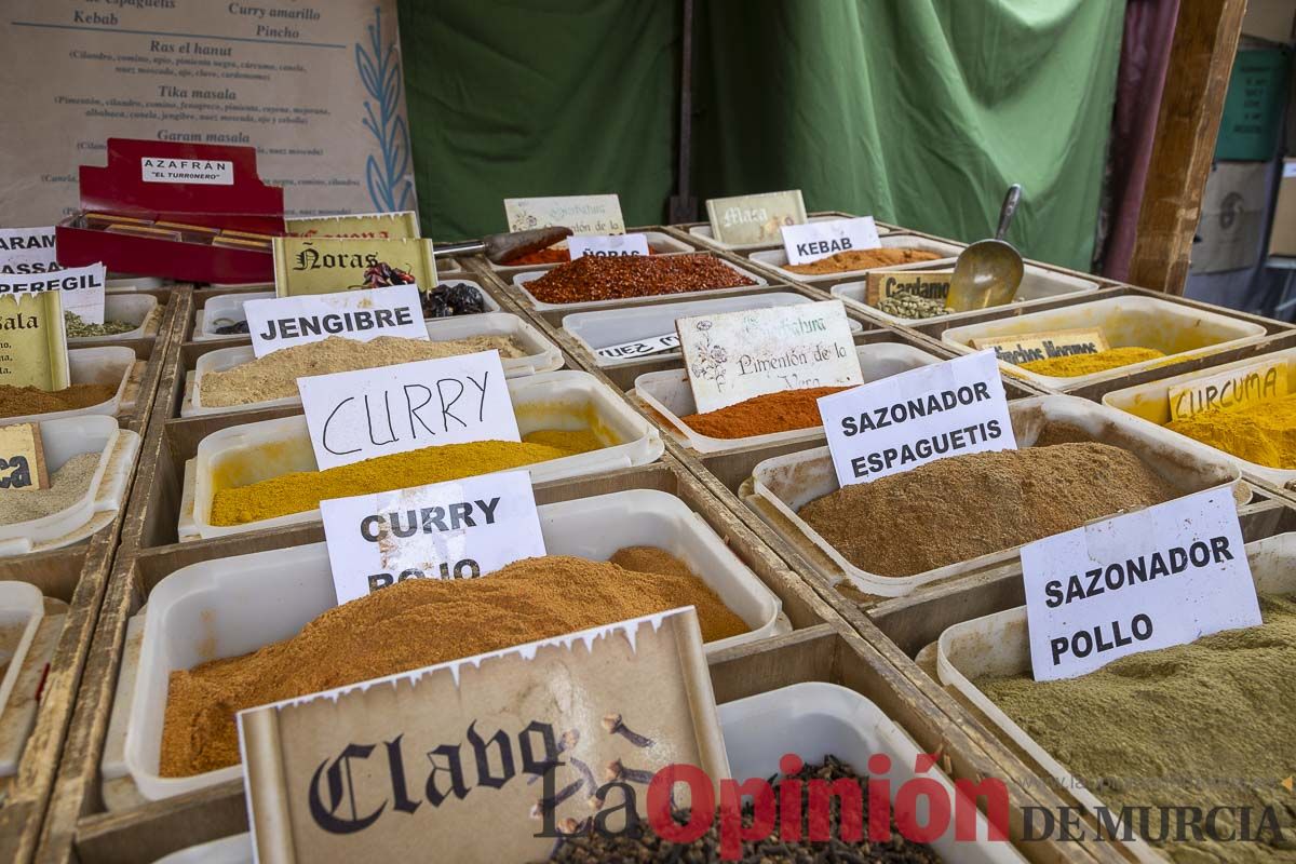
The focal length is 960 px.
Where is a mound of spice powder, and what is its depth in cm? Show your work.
Position in the image: (426, 640)
Endpoints: (166, 707), (685, 567)
Span in the image = √((685 - 166)² + (707 - 567)²) = 538 px
True span ≈ 28.6 cm
Depth = focal length × true span / span in the image = 960 × 28.6 / 538 = 51.0 cm
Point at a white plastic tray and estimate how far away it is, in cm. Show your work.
Position in the image: (307, 593)
Endpoints: (142, 656), (717, 537)
Span in the image = √((717 - 142)² + (656 - 537)²) = 587 px
True span ≈ 34.2 cm
Depth = focal length × true span / span in the image = 960 × 34.2 / 587 = 55.9 cm
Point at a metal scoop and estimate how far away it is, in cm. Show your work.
Position in the image: (507, 244)
Endpoints: (435, 253), (570, 234)
Span in the image = √((570 - 435)² + (253 - 234)²) = 136 px
True span ≈ 16.3 cm
Depth = focal length × true span / span in the image = 960 × 16.3 / 136 = 115.1 cm
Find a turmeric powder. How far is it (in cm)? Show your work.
Position in the image: (390, 475)
Endpoints: (212, 507), (592, 436)
Span in the image = √((592 - 212)² + (507 - 436)²) = 387 px
True span ≈ 26.5 cm
Depth = focal length × true span / span in the image = 960 × 26.5 / 387 = 65.7 cm
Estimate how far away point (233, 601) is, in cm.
55.1
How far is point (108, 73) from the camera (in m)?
1.55
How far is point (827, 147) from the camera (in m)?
1.61
